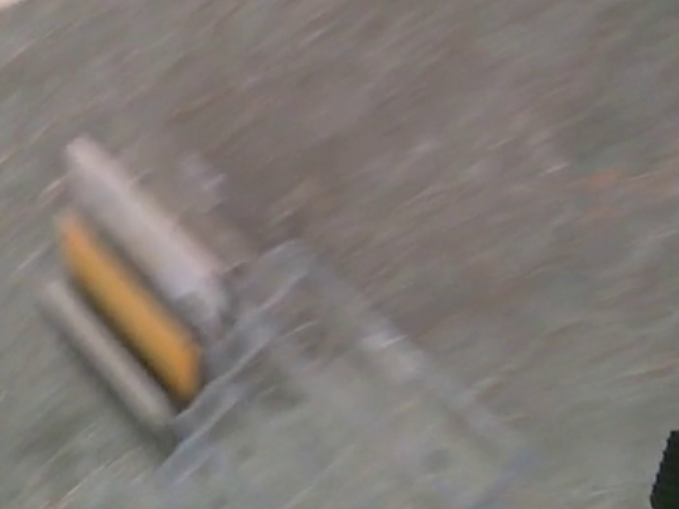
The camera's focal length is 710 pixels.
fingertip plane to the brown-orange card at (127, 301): 16.6 centimeters
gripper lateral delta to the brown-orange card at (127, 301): 7.1 centimeters left
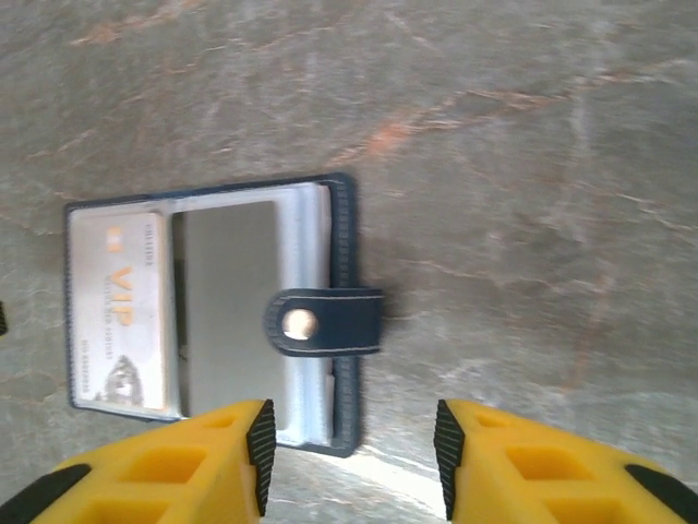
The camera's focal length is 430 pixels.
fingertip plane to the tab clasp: 4.3 centimeters
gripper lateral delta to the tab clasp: 0.8 centimeters left
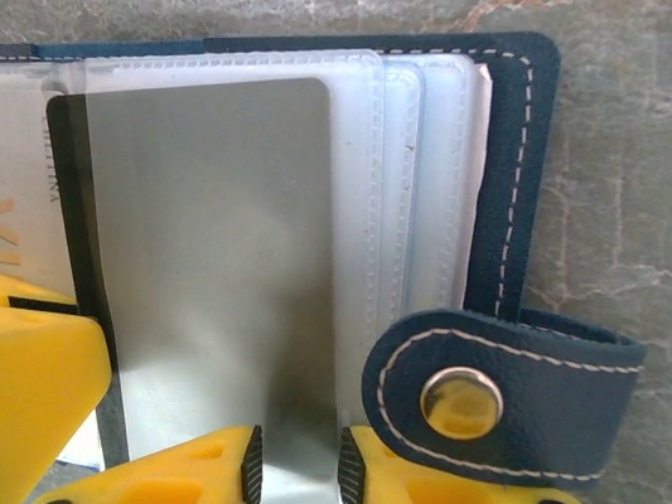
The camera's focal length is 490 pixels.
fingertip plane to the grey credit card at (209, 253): 1.2 centimeters
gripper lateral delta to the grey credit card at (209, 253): 1.7 centimeters left
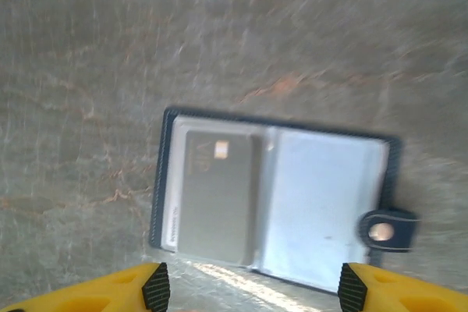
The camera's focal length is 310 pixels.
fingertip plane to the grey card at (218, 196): 10.5 centimeters
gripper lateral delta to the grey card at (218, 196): 2.3 centimeters left
